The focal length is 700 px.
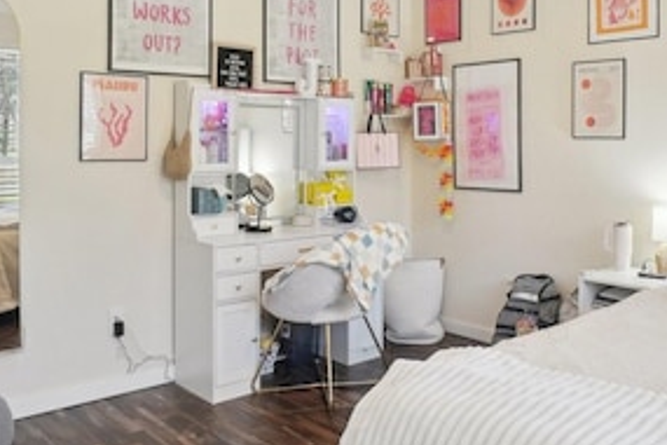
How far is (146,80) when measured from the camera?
380 cm

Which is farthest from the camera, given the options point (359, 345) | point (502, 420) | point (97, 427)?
point (359, 345)

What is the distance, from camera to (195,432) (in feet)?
11.0

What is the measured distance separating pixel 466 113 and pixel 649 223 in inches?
55.8

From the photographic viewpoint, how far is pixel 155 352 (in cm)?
401

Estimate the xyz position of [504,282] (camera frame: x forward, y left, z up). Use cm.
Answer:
(440, -109, -37)

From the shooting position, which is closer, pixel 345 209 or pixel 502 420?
pixel 502 420

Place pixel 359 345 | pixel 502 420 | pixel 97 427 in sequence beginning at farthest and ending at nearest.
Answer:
pixel 359 345 > pixel 97 427 > pixel 502 420

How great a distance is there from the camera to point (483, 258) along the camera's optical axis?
14.8 ft

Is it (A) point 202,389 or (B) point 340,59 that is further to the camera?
(B) point 340,59

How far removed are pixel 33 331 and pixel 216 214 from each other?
3.27 ft

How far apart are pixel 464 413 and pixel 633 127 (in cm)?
261

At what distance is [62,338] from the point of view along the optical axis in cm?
373

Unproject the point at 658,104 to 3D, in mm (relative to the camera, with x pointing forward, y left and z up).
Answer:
(3476, -1728, 620)

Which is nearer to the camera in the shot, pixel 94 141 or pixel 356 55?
pixel 94 141

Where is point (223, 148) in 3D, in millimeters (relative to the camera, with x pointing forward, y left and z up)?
(3955, 579, 416)

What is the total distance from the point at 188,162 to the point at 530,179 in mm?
1984

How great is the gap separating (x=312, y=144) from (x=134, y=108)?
102 cm

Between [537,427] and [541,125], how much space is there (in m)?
2.95

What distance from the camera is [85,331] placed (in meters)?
3.79

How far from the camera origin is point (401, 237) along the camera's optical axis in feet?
12.3

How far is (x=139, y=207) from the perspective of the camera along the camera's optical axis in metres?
3.88

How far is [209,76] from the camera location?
4.00 meters
